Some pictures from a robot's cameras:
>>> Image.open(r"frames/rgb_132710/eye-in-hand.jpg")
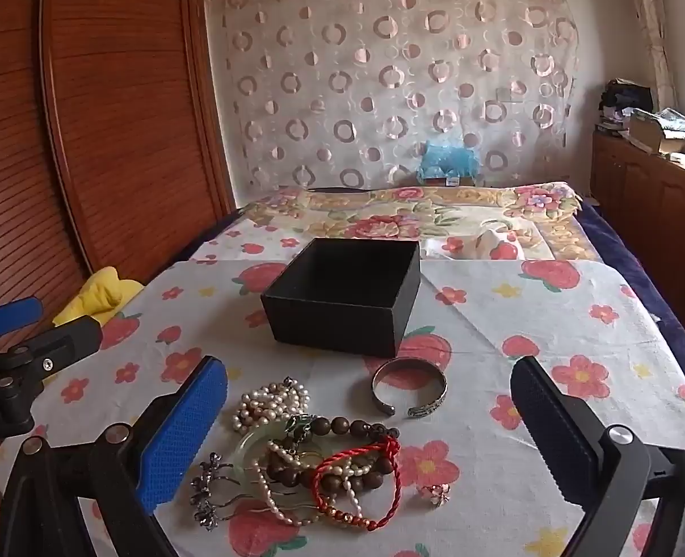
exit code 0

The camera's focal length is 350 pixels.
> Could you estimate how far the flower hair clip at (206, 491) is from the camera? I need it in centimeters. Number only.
20.4
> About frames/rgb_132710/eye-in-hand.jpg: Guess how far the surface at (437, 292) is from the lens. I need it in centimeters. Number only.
38.4
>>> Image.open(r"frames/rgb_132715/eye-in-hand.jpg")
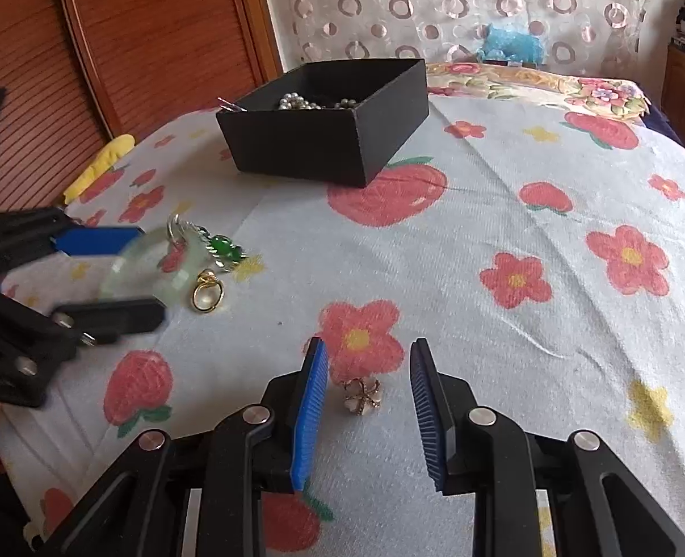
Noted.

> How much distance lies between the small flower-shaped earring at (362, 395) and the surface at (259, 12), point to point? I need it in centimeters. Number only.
242.1
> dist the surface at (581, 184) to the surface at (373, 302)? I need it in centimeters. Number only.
16.5
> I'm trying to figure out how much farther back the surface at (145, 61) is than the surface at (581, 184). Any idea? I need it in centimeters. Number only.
58.6
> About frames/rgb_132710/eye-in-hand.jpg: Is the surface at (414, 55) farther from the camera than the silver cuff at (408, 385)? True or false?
true
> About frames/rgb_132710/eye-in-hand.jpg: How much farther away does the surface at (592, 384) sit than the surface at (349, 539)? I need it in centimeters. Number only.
5.7
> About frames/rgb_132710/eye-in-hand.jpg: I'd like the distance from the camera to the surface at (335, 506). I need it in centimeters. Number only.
19.3
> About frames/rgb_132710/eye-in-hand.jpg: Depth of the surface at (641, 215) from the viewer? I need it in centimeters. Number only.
124.2
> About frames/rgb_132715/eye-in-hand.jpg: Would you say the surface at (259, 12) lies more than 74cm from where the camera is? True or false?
true
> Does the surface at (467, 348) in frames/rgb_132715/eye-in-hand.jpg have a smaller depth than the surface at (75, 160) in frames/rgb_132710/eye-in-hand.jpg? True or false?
true
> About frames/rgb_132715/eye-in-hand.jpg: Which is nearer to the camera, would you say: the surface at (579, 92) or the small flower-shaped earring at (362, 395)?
small flower-shaped earring at (362, 395)
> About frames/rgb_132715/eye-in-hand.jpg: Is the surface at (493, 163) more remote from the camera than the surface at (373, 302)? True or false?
true
